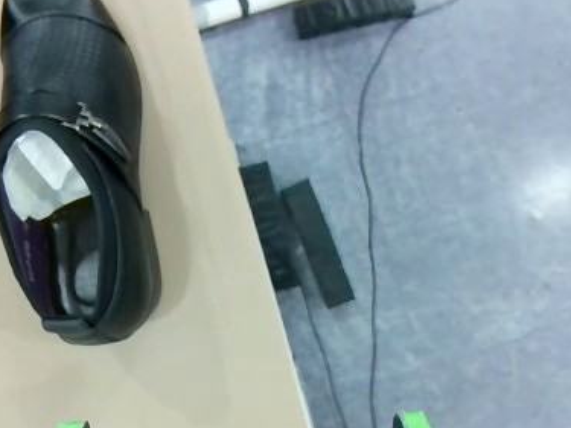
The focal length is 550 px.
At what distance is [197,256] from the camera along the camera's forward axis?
36.0 cm

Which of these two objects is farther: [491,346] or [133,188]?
[491,346]

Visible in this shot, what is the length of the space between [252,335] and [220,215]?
8.2 cm

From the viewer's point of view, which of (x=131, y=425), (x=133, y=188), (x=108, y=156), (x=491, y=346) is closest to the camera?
(x=108, y=156)

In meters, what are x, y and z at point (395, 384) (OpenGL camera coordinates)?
(0.260, -0.390, -1.228)

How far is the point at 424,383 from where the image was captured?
1224 mm

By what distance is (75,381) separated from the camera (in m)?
0.36

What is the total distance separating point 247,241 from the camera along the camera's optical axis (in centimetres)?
35.9

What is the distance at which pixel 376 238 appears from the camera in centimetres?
124.6

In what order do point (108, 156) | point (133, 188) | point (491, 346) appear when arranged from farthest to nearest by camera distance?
point (491, 346) > point (133, 188) > point (108, 156)

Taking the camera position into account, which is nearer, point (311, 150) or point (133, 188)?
point (133, 188)

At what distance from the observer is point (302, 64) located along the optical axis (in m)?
1.27

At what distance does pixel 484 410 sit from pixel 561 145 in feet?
2.16

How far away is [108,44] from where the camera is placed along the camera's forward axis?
33.6cm

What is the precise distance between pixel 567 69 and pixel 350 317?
81.8cm

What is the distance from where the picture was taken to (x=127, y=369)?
14.22 inches

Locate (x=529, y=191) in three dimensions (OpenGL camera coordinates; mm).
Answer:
(576, 64, -1227)

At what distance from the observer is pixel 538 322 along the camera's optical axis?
1212mm

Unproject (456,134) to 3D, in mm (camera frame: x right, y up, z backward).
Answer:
(397, 188, -1244)

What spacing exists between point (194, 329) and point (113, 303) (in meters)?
0.09

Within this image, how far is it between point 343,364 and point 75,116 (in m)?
1.06

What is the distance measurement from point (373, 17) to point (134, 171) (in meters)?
1.06

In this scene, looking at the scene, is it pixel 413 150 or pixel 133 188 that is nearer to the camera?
pixel 133 188
